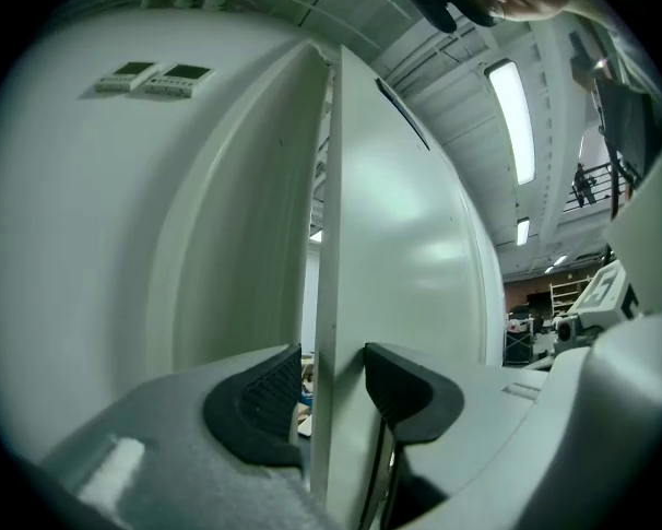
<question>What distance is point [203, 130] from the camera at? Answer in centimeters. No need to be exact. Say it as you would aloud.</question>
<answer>Eleven centimetres.</answer>
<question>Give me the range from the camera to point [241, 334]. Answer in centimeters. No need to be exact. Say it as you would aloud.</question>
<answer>Eleven centimetres.</answer>
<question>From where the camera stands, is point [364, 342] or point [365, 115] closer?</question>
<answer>Point [364, 342].</answer>
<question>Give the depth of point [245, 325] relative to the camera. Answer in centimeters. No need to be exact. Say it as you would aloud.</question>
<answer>Eleven centimetres.</answer>
